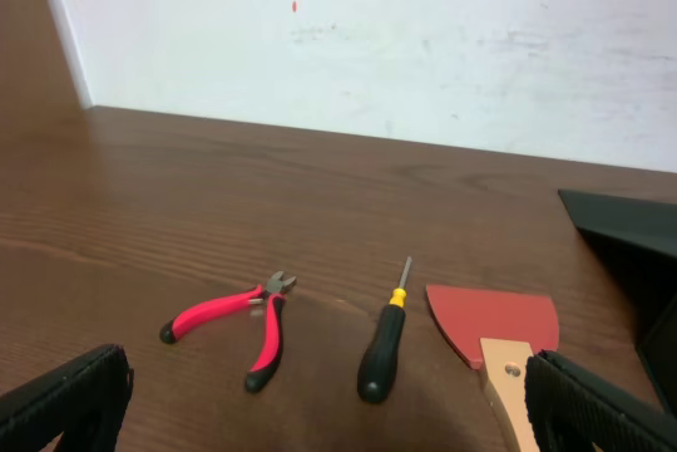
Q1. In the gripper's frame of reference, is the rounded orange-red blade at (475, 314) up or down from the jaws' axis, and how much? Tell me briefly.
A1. Go 4.8 inches down.

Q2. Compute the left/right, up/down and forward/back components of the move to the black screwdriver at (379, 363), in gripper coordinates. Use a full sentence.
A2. Move the gripper 1.3 inches right, 4.9 inches down and 5.0 inches forward.

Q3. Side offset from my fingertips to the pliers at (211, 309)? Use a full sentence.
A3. Lining my fingers up with the pliers at (211, 309) takes a sideways move of 3.5 inches left.

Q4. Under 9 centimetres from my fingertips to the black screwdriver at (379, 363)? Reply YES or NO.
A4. NO

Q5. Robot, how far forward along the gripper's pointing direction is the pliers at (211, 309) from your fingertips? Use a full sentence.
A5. In the pointing direction, the distance still to close between the jaws and the pliers at (211, 309) is 6.9 inches.

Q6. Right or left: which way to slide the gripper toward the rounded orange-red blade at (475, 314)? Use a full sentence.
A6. Measured against the claw, the rounded orange-red blade at (475, 314) lies right.

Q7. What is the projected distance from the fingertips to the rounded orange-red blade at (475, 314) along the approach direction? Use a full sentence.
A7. The axial distance from the jaws to the rounded orange-red blade at (475, 314) is 6.9 inches.

